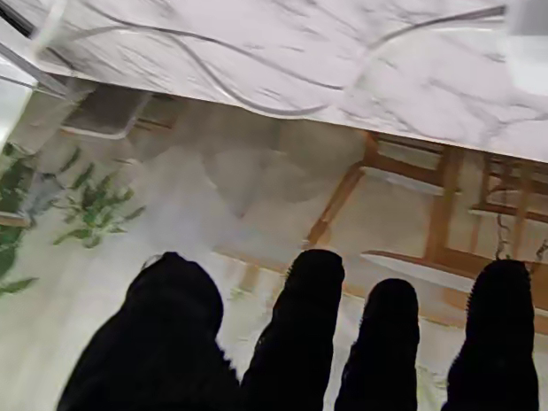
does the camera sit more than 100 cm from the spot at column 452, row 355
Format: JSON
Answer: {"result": false}
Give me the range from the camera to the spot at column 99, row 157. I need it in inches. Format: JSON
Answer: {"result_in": 36.4}
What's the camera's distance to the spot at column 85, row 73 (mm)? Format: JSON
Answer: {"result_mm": 592}
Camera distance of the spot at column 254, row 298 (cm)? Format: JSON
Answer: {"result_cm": 68.5}
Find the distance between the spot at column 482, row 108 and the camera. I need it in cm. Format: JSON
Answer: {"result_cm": 30.0}
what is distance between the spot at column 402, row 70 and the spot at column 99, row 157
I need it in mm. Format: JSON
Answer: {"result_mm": 741}
